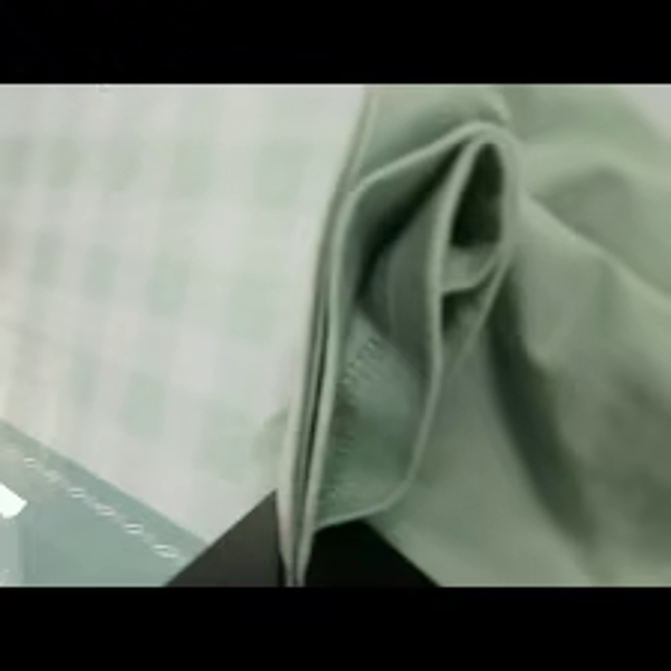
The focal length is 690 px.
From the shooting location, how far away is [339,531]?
15.8 cm

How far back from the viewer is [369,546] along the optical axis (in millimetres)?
150

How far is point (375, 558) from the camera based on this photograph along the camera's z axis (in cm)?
14.4
